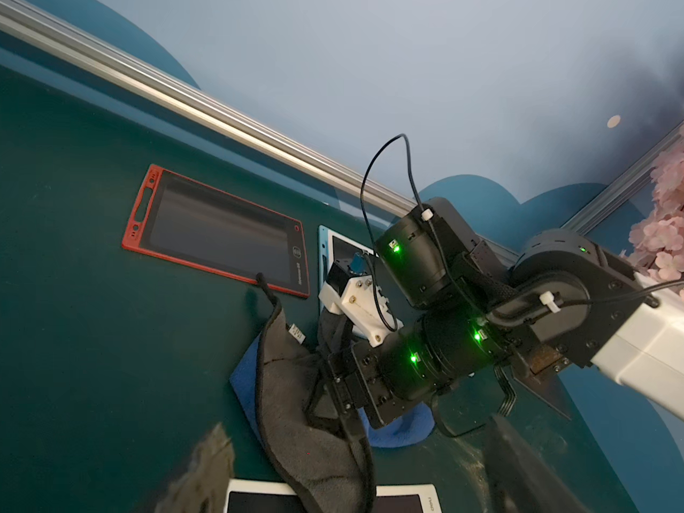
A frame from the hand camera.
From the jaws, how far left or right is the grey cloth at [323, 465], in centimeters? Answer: Approximately 2.8cm left.
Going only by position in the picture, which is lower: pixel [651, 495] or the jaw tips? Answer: In the picture, pixel [651, 495] appears lower than the jaw tips.
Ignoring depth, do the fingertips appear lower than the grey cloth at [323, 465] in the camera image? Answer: No.
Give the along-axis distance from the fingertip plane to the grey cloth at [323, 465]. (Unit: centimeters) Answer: 13.8cm in the pointing direction.
